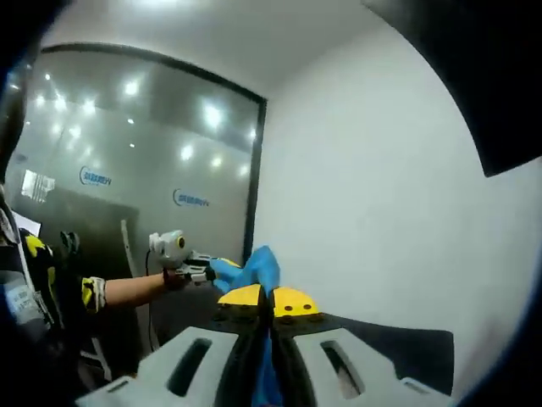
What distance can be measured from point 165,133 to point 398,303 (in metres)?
1.50

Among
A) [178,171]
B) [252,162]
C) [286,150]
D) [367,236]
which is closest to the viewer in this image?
[367,236]

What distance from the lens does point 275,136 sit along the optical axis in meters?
1.27

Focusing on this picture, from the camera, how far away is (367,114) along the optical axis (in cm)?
70.6

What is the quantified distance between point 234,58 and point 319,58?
0.67 m

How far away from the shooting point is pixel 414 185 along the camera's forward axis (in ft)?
1.68

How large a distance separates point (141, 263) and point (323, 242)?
40.09 inches

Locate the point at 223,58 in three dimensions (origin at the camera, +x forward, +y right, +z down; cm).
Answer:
(104.5, -36.0, -113.3)

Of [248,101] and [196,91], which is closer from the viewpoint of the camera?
[196,91]

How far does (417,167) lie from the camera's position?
0.50 metres

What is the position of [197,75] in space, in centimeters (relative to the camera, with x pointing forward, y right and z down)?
(109.2, -58.0, -102.9)

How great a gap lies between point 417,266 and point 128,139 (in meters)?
1.55

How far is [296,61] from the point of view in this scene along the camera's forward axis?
1.12 m

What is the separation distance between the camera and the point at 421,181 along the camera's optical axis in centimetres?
48.9

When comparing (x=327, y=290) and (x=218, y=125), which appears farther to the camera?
(x=218, y=125)

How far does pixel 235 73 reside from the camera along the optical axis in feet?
3.96

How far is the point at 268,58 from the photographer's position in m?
1.09

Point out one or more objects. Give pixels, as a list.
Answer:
- blue cloth [258, 270]
- dark tabletop [381, 343]
- glass wall [127, 170]
